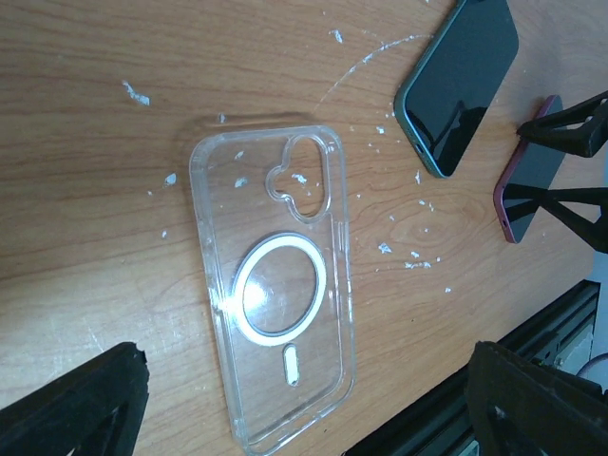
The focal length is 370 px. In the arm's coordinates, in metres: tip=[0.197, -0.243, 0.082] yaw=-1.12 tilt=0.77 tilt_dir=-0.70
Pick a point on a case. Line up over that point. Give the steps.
Case: at (277, 275)
Where the gripper would land: (184, 296)
Offset right in the picture: about 0.047 m
Offset up in the picture: about 0.001 m
Picture right, in the arm's axes = (cos(yaw), sin(yaw)) = (cos(-1.12), sin(-1.12)) = (0.436, -0.900)
Picture up, in the arm's axes = (-sin(yaw), cos(yaw)) = (0.900, 0.436)
Move = offset right * picture right + offset up * picture up = 0.047 * (0.436, -0.900) + 0.001 * (0.900, 0.436) = (0.021, -0.042) m
Goal = tip + move = (0.197, -0.243) + (0.021, -0.042) = (0.218, -0.285) m
Length of the move = sqrt(0.021^2 + (-0.042)^2) = 0.047 m
Lined up already (within 0.02 m)? 0.047 >= 0.02, so no
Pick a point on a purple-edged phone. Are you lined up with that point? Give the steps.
Purple-edged phone: at (533, 166)
Where the gripper would land: (184, 296)
Offset right in the picture: about 0.336 m
Offset up in the picture: about 0.055 m
Picture right, in the arm's axes = (cos(yaw), sin(yaw)) = (cos(-1.12), sin(-1.12)) = (0.436, -0.900)
Picture up, in the arm's axes = (-sin(yaw), cos(yaw)) = (0.900, 0.436)
Move = offset right * picture right + offset up * picture up = 0.336 * (0.436, -0.900) + 0.055 * (0.900, 0.436) = (0.196, -0.278) m
Goal = tip + move = (0.197, -0.243) + (0.196, -0.278) = (0.393, -0.521) m
Length of the move = sqrt(0.196^2 + (-0.278)^2) = 0.340 m
Lined up (within 0.02 m)? 0.340 >= 0.02, so no
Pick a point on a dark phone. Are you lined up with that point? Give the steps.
Dark phone: at (442, 104)
Where the gripper would land: (184, 296)
Offset right in the picture: about 0.171 m
Offset up in the picture: about 0.093 m
Picture right, in the arm's axes = (cos(yaw), sin(yaw)) = (cos(-1.12), sin(-1.12)) = (0.436, -0.900)
Picture up, in the arm's axes = (-sin(yaw), cos(yaw)) = (0.900, 0.436)
Move = offset right * picture right + offset up * picture up = 0.171 * (0.436, -0.900) + 0.093 * (0.900, 0.436) = (0.158, -0.113) m
Goal = tip + move = (0.197, -0.243) + (0.158, -0.113) = (0.355, -0.356) m
Length of the move = sqrt(0.158^2 + (-0.113)^2) = 0.194 m
Lined up (within 0.02 m)? 0.194 >= 0.02, so no
